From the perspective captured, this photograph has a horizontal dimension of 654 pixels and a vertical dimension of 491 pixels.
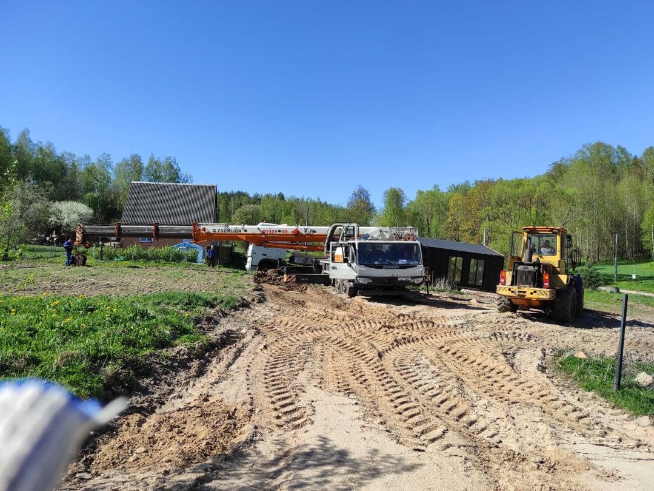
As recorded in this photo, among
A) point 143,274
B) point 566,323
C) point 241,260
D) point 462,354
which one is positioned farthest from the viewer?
point 241,260

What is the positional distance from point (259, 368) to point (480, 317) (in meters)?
8.21

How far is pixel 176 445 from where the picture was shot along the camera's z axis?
4498 millimetres

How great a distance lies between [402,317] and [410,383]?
584 centimetres

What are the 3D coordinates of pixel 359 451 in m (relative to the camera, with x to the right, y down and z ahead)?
(0.33, 2.10, 4.52)

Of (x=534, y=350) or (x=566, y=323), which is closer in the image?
(x=534, y=350)

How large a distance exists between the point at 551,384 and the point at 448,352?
7.19 feet

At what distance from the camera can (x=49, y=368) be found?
213 inches

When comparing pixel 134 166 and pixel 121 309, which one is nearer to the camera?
pixel 121 309

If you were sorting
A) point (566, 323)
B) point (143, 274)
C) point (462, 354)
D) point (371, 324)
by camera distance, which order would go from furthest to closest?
point (143, 274) → point (566, 323) → point (371, 324) → point (462, 354)

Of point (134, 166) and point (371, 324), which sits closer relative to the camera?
point (371, 324)

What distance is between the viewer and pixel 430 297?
18.2 metres

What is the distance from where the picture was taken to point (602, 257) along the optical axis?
5496 centimetres

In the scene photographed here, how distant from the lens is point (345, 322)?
11453 millimetres

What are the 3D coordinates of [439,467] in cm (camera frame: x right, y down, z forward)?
(109, 215, 429)

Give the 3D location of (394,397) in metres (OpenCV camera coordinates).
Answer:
(0.94, 2.10, 6.10)

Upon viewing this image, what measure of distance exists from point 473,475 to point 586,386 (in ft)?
12.5

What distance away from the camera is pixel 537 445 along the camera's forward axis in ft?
16.3

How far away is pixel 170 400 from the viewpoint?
5.82 meters

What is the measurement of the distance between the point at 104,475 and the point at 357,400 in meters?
3.15

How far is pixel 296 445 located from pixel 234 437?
0.68 m

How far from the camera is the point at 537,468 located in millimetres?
4450

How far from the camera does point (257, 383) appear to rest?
257 inches
